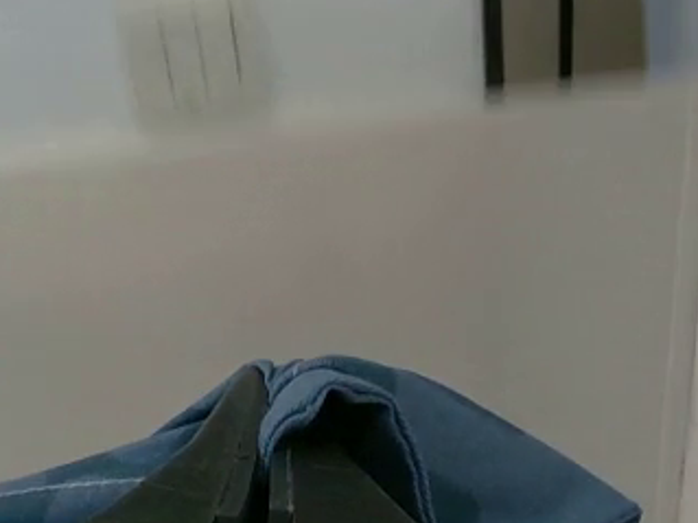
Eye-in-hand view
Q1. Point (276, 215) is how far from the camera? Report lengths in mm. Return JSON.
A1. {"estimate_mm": 576}

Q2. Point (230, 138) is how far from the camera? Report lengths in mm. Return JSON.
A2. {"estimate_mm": 571}

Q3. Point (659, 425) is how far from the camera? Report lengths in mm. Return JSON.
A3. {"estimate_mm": 666}

